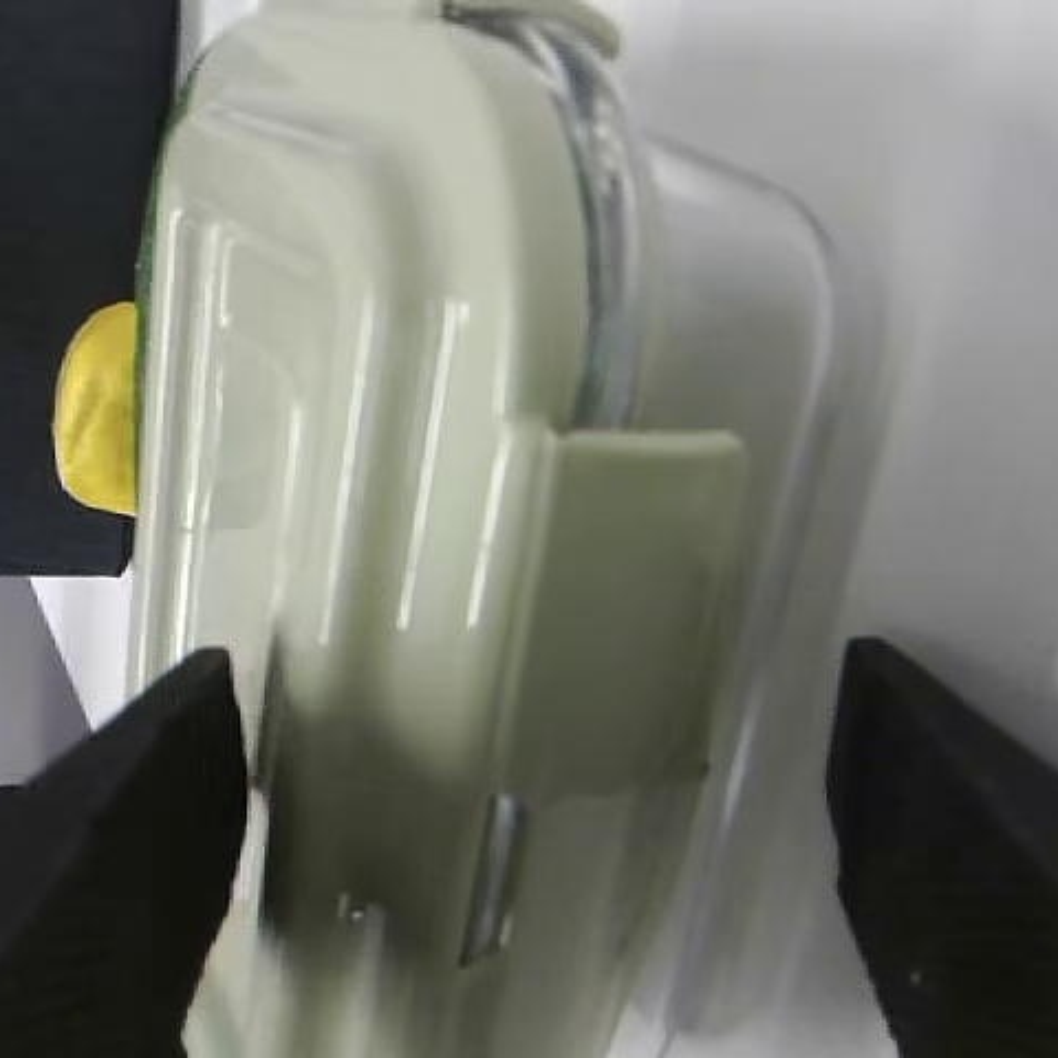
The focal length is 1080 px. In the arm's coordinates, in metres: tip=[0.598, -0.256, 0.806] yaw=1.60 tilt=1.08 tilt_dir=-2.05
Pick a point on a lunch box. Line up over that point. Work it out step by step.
Lunch box: pixel (389, 441)
Spot straight below the gripper: (534, 716)
Error right in the picture ≈ 0.014 m, after correcting for the viewing angle (in raw pixels, the point is left of the landing spot)
Error up in the picture ≈ 0.029 m
Picture right, in the arm's axes = (cos(yaw), sin(yaw)) = (cos(1.60), sin(1.60)) = (-0.029, 1.000)
Picture up, in the arm's axes = (-sin(yaw), cos(yaw)) = (-1.000, -0.029)
Move = error right · picture right + error up · picture up = 0.014 · (-0.029, 1.000) + 0.029 · (-1.000, -0.029) = (-0.029, 0.013) m
New position = tip + move = (0.598, -0.256) + (-0.029, 0.013) = (0.569, -0.243) m
Distance to move = √((-0.029)² + 0.013²) = 0.032 m
Already lined up (within 0.02 m)? 0.032 ≥ 0.02, so no
